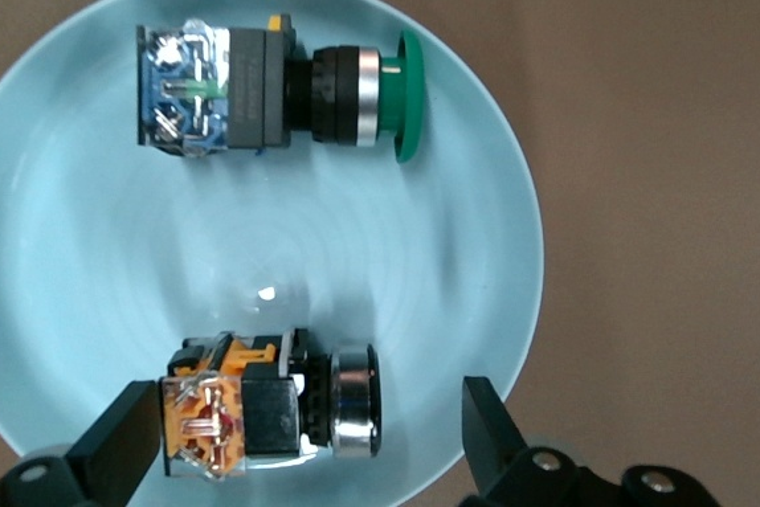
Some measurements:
Left or right: where is the light blue plate at [37, 254] relative to the jaws? Tell me briefly.
Confirmed: left.
Left or right: where is the orange switch at [265, 407] relative to the jaws? Tell me briefly.
Confirmed: left.
In the wrist camera image, does the gripper need to move up or down to point straight at the light blue plate at [37, 254]? Answer in a sentence.
Camera frame says up.
